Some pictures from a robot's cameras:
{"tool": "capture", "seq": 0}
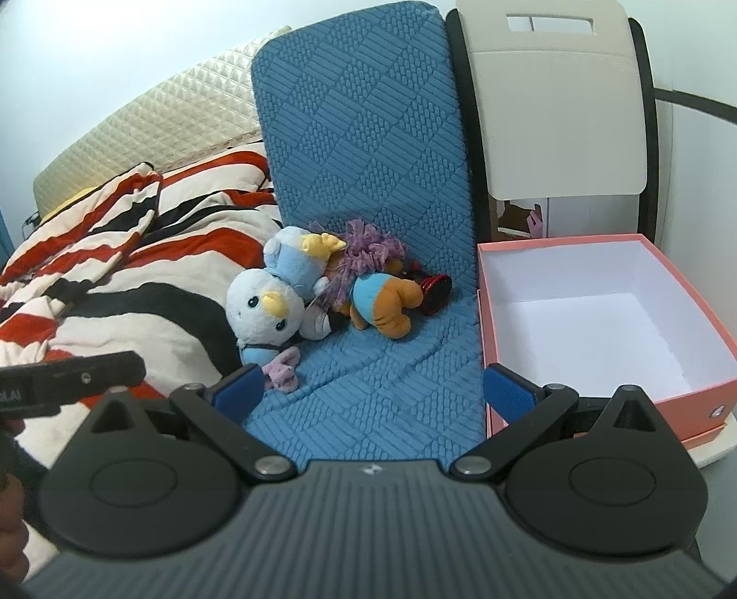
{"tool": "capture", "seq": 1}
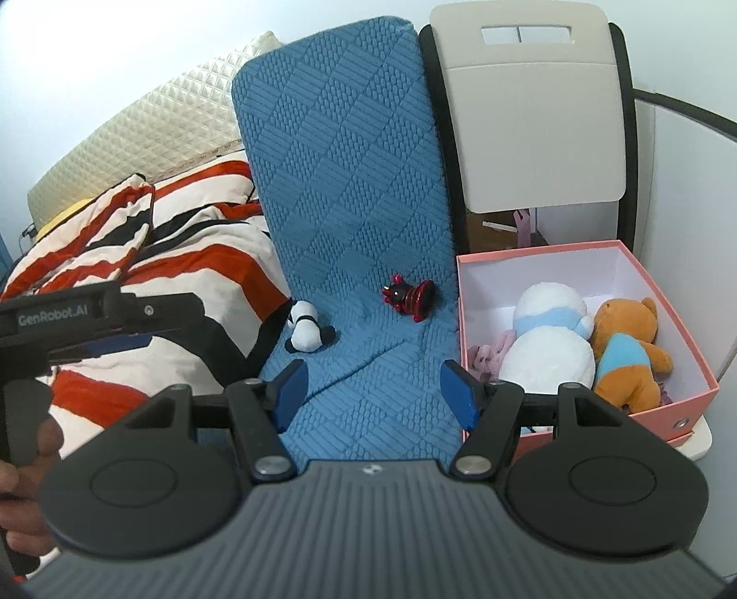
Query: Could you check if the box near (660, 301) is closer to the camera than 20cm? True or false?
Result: false
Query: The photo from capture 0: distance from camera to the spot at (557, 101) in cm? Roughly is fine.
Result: 40
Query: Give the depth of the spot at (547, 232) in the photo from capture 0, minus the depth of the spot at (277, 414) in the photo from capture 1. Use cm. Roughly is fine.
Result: 117
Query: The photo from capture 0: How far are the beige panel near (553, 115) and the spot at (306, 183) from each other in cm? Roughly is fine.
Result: 43
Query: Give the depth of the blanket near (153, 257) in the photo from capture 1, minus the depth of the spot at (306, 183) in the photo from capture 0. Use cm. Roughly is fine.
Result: 16
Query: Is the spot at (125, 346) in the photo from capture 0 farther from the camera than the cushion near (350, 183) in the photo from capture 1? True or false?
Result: false
